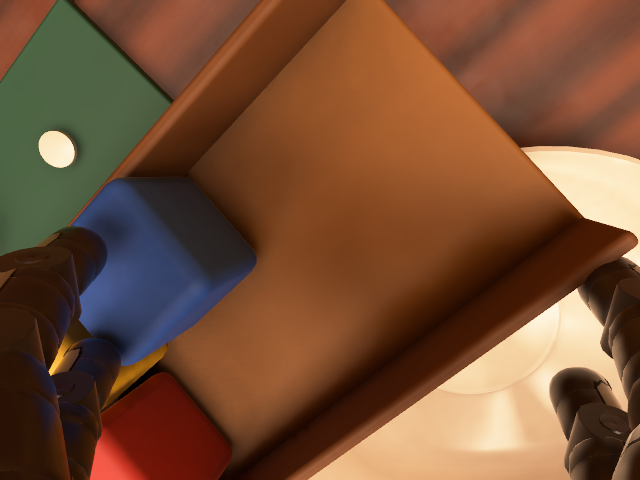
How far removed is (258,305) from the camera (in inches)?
7.24

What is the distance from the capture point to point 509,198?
0.156 m

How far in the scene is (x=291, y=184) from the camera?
0.173m

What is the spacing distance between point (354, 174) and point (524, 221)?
0.062 meters

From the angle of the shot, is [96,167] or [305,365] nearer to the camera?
[305,365]

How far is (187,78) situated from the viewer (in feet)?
0.885

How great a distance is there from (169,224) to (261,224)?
45 mm

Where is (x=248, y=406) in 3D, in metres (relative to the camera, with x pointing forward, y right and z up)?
(0.192, -0.031, -0.071)

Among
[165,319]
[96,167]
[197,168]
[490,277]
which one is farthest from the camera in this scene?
[96,167]

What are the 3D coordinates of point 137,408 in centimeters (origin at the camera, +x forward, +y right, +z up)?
(16.9, -6.9, -6.4)

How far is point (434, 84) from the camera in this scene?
0.156 m

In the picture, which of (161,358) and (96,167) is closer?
(161,358)

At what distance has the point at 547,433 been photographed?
313 mm

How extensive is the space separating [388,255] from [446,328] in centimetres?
3.3

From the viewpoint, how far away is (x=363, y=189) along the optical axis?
0.548ft

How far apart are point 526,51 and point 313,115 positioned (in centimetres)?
16.0

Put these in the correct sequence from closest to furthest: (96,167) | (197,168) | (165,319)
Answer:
(165,319) < (197,168) < (96,167)

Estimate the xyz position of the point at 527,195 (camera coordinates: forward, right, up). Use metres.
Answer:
(0.154, 0.071, 0.015)

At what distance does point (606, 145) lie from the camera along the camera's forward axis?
0.882 ft

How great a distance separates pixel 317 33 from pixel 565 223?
110 millimetres

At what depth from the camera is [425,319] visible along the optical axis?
6.63 inches

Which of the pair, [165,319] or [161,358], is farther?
[161,358]

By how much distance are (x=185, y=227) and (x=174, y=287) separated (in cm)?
2.1
